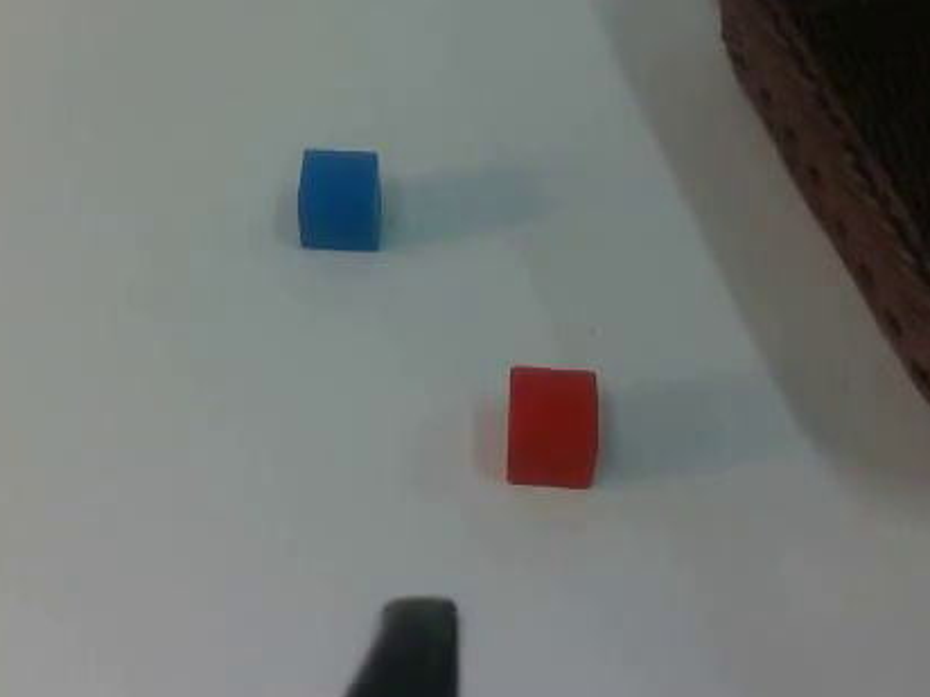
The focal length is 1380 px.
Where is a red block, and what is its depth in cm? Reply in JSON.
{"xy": [554, 429], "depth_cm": 45.4}
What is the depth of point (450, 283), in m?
0.525
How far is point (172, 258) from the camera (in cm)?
53.2
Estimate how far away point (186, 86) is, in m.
0.597
